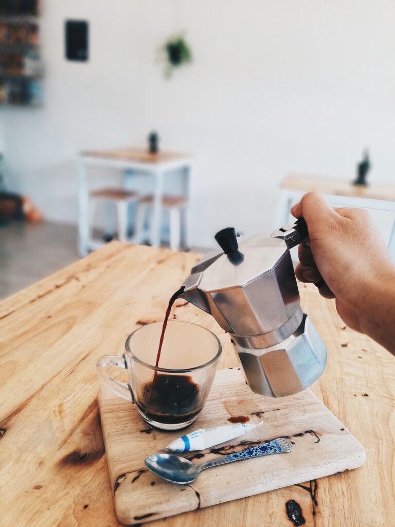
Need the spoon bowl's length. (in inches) Looks like 1.7 in.
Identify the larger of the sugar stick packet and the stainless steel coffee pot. the stainless steel coffee pot
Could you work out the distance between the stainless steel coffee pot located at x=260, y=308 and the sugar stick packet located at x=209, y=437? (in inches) It's about 4.9 in.
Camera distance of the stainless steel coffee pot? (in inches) Depth: 19.9 in.
